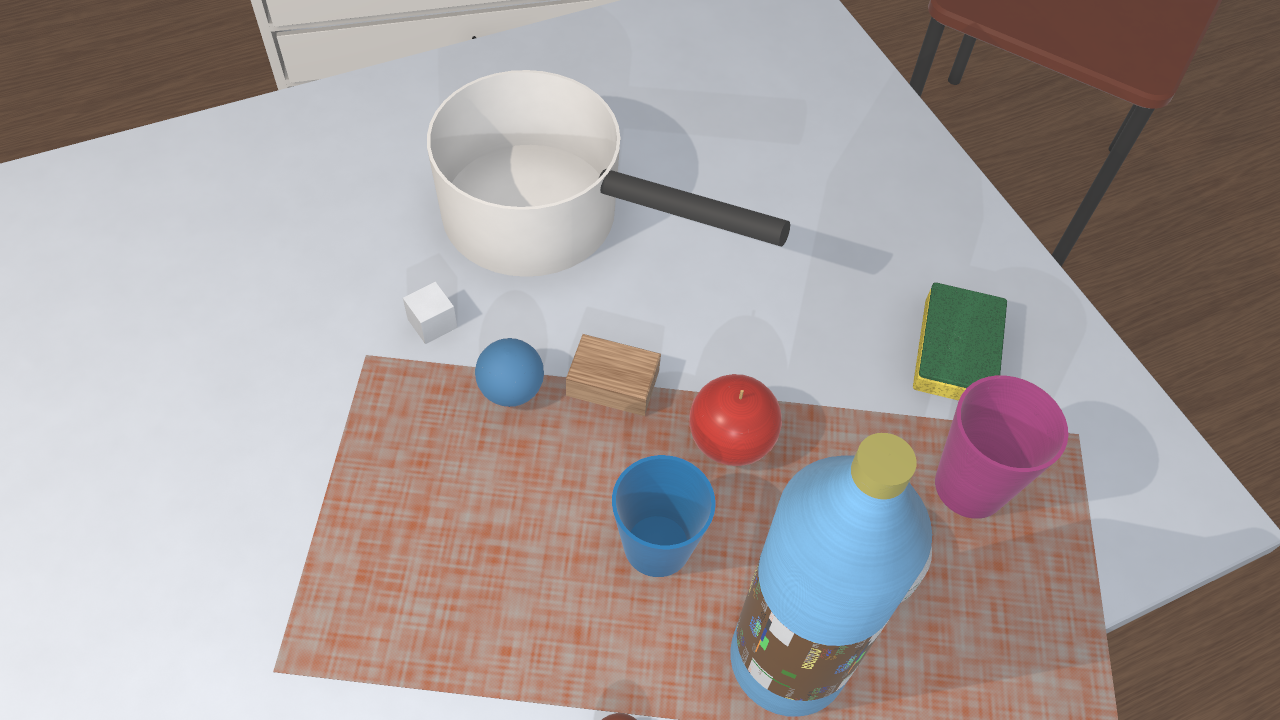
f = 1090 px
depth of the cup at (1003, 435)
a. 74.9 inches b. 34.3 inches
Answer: b.
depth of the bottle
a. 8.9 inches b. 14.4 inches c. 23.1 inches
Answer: c.
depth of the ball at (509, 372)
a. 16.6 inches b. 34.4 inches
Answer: b.
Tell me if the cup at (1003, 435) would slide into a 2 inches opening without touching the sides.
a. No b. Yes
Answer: a.
